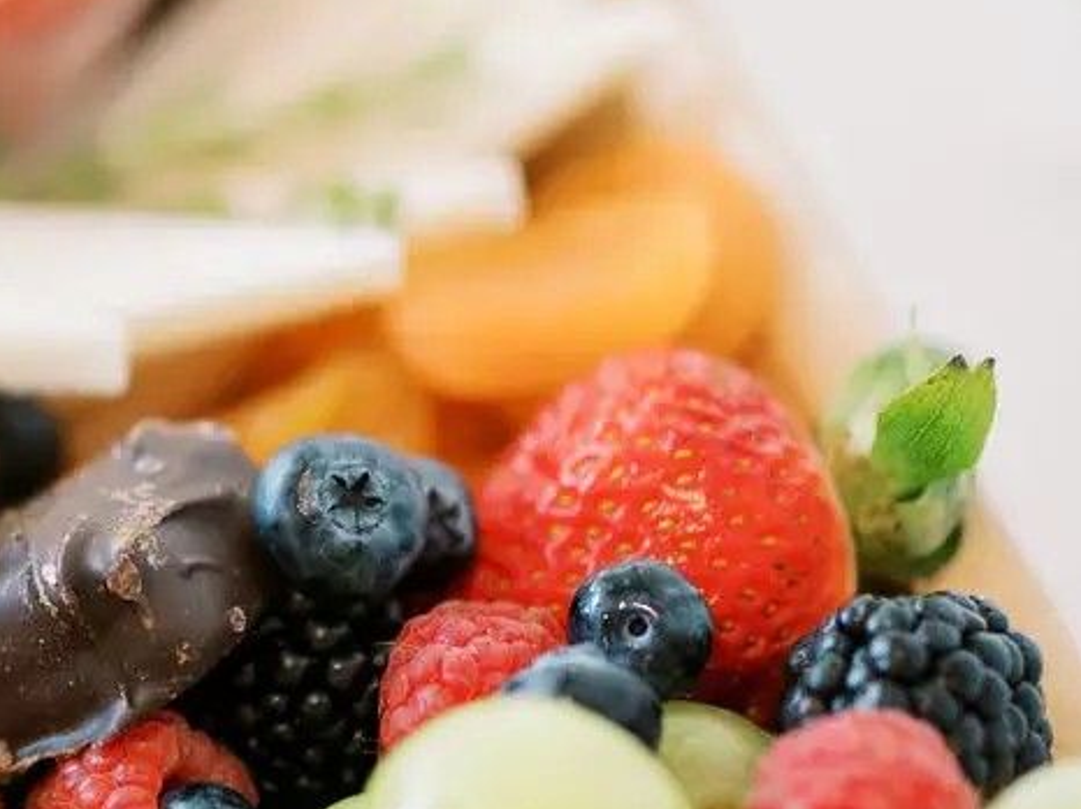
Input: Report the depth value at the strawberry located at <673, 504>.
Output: Around 33.7 cm
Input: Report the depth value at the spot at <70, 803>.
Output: Around 33.3 cm
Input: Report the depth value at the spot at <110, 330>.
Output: Around 36.5 cm
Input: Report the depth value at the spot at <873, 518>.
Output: Around 34.6 cm
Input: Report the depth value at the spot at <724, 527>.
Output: Around 33.5 cm
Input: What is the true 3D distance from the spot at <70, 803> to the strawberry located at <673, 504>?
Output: Around 5.2 cm
